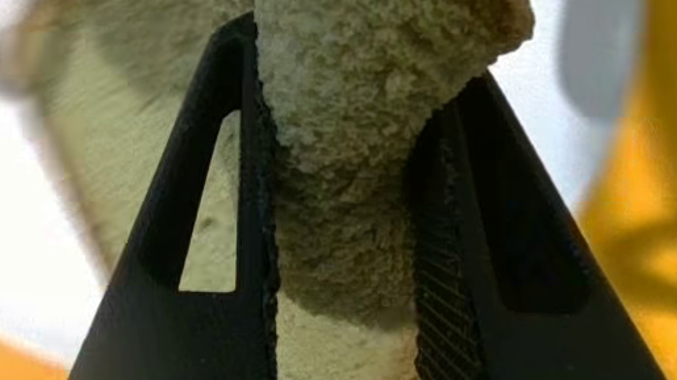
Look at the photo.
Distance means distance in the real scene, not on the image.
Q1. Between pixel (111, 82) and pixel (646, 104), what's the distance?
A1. Roughly 5.0 inches.

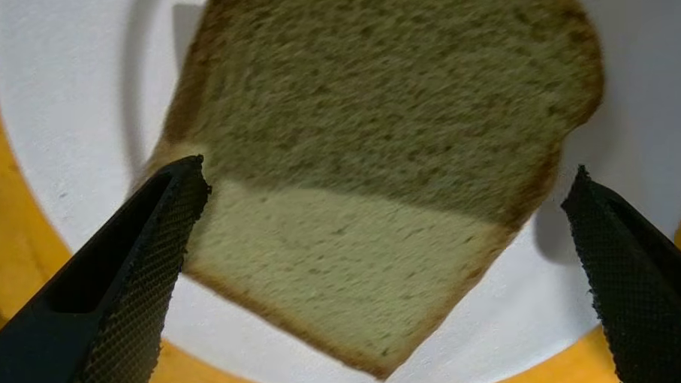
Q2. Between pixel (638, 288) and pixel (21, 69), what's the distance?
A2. Roughly 6.9 inches.

